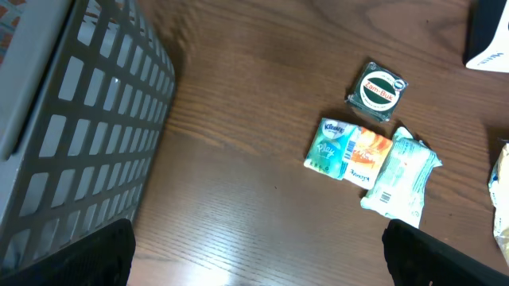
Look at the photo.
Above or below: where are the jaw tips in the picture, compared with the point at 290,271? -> Above.
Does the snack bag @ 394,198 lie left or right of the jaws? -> Right.
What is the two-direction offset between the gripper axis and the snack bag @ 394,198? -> Right: 18.7 cm and down: 14.7 cm.
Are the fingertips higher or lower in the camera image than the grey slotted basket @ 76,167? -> Lower.
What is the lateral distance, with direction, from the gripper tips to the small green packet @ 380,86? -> Right: 17.3 cm.
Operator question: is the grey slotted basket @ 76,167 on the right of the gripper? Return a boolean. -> False
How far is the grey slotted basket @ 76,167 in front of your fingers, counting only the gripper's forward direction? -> 9.1 cm.
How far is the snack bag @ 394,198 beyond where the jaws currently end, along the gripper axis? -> 20.8 cm.
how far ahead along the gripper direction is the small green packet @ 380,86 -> 28.5 cm.
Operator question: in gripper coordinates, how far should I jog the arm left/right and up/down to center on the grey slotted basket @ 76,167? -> Left: 13.2 cm and down: 2.7 cm.
